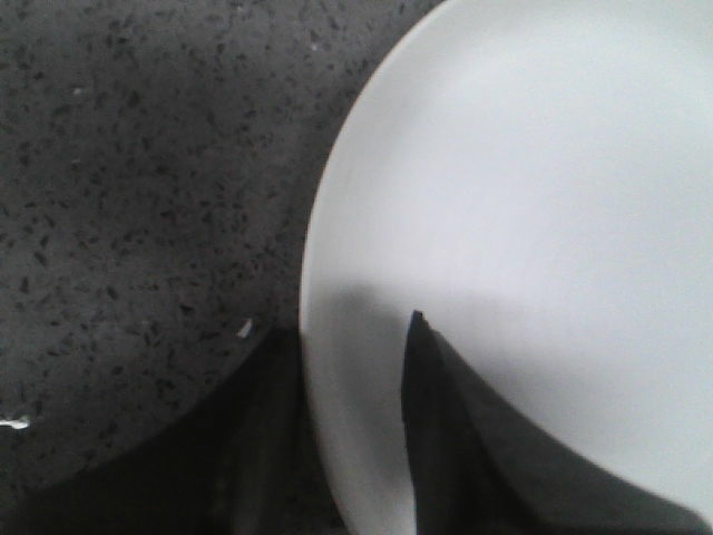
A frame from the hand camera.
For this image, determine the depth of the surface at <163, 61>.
Depth: 13.5 centimeters.
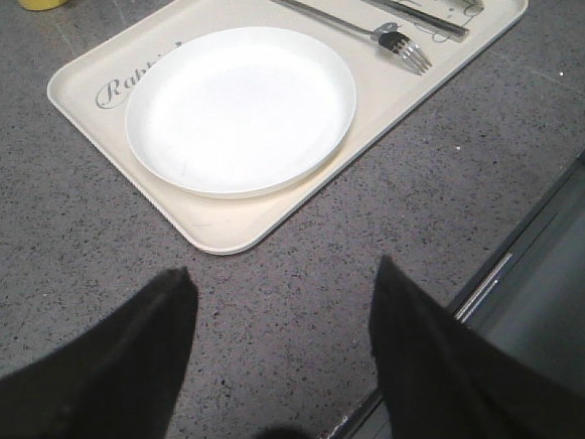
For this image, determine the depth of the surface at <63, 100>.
Depth: 43.2 centimeters.
